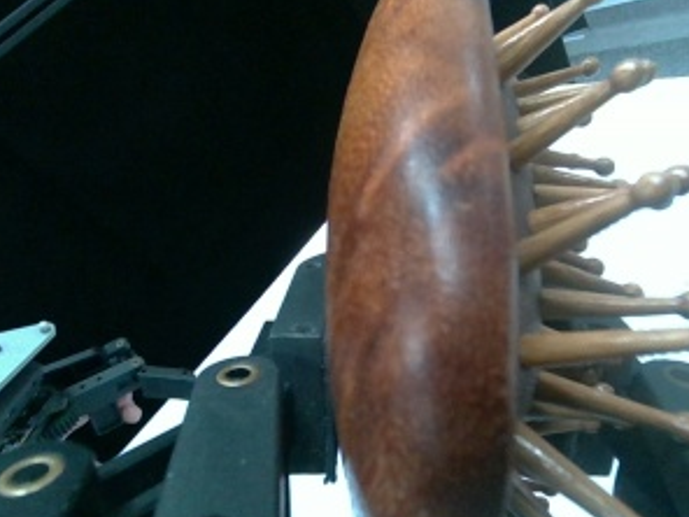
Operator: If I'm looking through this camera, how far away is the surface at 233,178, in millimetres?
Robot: 1256
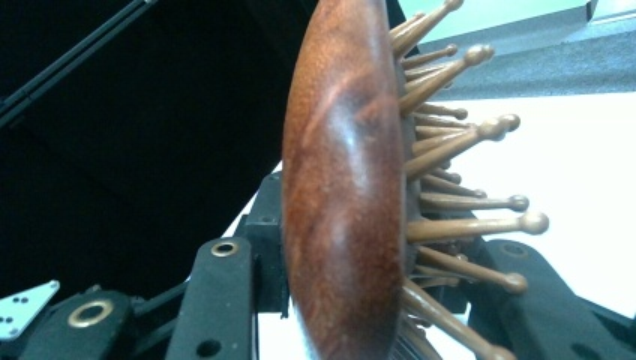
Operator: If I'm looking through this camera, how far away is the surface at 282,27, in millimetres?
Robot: 1331
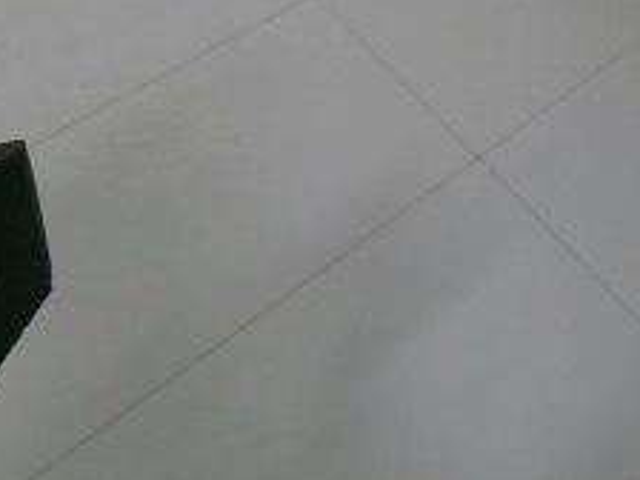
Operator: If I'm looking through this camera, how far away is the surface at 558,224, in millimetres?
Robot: 205
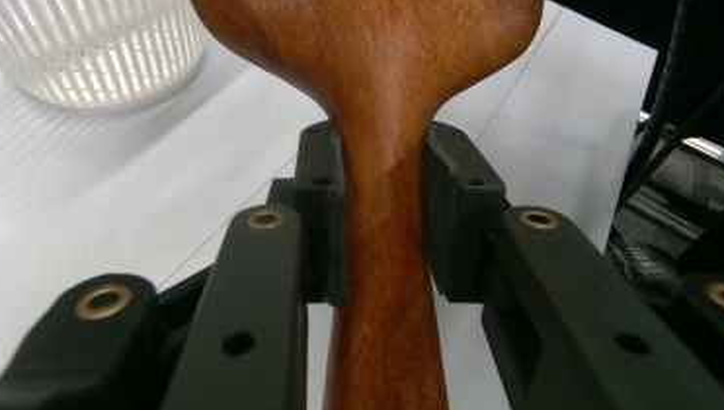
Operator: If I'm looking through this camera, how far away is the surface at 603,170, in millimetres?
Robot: 325
